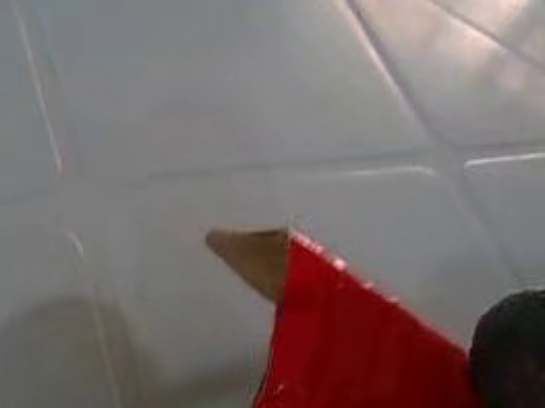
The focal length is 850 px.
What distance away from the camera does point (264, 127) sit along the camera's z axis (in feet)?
0.670

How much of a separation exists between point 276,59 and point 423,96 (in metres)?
0.047

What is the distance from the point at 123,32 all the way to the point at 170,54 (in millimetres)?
13

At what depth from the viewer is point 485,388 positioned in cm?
10.0

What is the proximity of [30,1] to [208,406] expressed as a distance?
11.1cm

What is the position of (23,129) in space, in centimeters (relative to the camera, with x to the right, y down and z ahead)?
(-5.1, -1.6, 16.9)

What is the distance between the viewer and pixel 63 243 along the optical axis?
15.3cm

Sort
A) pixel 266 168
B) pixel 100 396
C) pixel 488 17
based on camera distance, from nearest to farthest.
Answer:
pixel 100 396, pixel 266 168, pixel 488 17

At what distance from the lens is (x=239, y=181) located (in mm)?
187

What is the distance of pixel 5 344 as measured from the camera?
0.133 metres

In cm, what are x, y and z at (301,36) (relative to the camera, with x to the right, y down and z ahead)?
(0.7, -4.7, 24.1)

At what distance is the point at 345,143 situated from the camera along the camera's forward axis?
0.215 metres

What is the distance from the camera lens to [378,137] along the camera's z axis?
22.3 centimetres

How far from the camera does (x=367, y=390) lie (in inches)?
4.33

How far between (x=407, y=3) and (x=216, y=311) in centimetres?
16.3

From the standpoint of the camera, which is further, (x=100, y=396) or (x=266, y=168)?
(x=266, y=168)

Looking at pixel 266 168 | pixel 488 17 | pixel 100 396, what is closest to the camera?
pixel 100 396

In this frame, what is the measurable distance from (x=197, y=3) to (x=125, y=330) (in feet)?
0.369

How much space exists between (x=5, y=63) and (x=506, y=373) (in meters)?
0.128

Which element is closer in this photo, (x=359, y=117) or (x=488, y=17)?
(x=359, y=117)

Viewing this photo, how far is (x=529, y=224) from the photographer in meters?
0.228

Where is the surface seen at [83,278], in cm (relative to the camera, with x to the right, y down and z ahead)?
(-3.5, 1.3, 15.0)
